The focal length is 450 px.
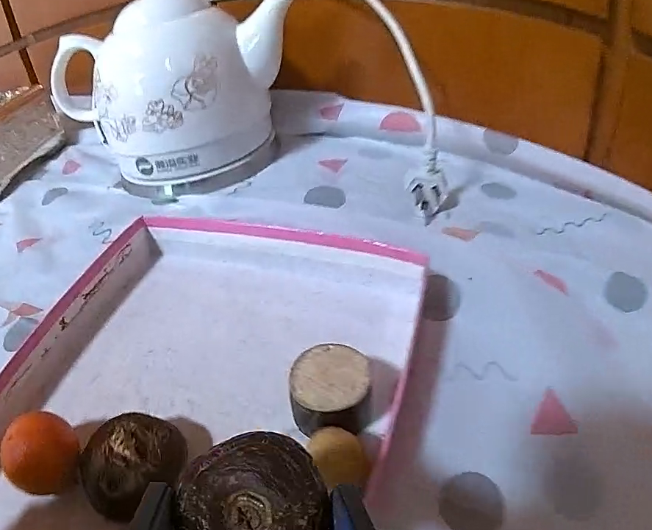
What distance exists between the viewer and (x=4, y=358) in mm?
235

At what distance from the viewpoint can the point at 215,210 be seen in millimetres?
332

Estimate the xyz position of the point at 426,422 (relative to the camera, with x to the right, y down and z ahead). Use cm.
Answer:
(4.7, 6.9, 19.3)

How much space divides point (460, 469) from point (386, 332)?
82 millimetres

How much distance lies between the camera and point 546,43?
318 mm

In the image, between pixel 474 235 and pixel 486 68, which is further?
pixel 486 68

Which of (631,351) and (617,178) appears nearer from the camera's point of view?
(631,351)

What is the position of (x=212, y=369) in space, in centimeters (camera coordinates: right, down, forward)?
(-5.7, 5.2, 21.8)

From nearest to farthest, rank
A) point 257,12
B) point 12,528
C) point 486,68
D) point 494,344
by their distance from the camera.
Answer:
point 12,528
point 494,344
point 257,12
point 486,68

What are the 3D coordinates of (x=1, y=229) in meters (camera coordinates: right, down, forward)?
(-0.318, -0.054, 0.371)

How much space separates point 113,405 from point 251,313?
0.294ft

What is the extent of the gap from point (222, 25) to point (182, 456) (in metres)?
0.317

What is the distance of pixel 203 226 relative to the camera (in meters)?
0.278

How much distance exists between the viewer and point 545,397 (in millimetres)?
205

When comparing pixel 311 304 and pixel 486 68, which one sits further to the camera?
pixel 486 68

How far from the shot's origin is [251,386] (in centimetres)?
20.9

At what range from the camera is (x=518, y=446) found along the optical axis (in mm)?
185

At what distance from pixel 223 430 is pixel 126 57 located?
0.946 feet

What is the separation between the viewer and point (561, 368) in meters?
0.220

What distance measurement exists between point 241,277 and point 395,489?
0.155m

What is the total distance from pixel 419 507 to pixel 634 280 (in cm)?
21.1

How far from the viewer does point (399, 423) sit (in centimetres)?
19.2

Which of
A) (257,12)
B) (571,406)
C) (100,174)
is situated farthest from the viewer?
(100,174)
